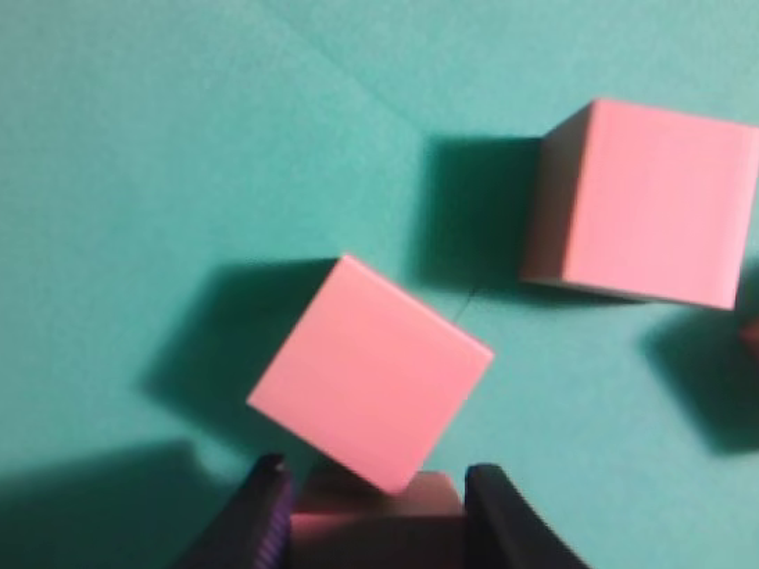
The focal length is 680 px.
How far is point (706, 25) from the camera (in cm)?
14.2
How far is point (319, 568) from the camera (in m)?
0.104
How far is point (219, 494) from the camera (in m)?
0.141
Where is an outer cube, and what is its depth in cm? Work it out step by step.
Position in the image: (645, 194)
Opposite edges: (538, 185), (748, 219)
Span in pixels = √((748 - 538)² + (219 - 185)²) = 213 px
Actual span ≈ 3.7 cm
Distance = focal length · actual span / span in pixels = 680 · 3.7 / 213 = 11.8 cm
